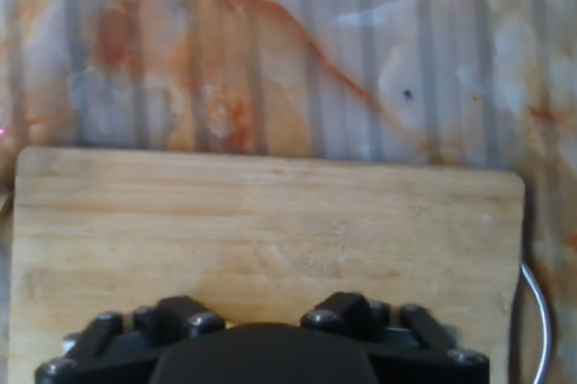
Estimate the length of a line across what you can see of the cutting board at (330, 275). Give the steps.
True size ≈ 33.2 cm
Edge pixels: (12, 265), (516, 282)
Apparent size = √((516 - 12)² + (282 - 265)²) = 504 px
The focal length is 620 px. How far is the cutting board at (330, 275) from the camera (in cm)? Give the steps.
Depth = focal length × true size / apparent size = 620 × 33.2 / 504 = 40.8 cm
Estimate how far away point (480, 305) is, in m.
0.413
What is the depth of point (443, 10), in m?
0.427
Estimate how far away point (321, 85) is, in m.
0.425
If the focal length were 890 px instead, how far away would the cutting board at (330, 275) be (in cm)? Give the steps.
Depth = focal length × true size / apparent size = 890 × 33.2 / 504 = 58.6 cm
